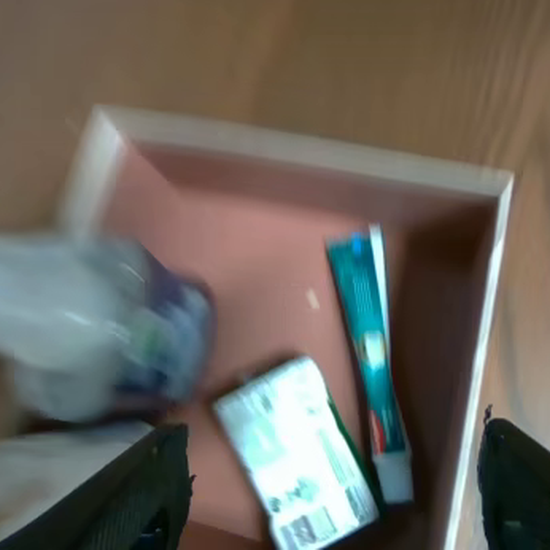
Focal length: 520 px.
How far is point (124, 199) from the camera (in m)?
0.271
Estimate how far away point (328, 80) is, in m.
0.344
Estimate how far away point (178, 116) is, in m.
0.351
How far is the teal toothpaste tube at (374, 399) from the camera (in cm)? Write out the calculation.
Physical size ≈ 14.4 cm
Edges: (354, 236), (388, 503)
Size in the image = √((388 − 354)² + (503 − 236)²) = 269 px
Distance from the camera = focal length × physical size / size in the image = 520 × 14.4 / 269 = 27.8 cm
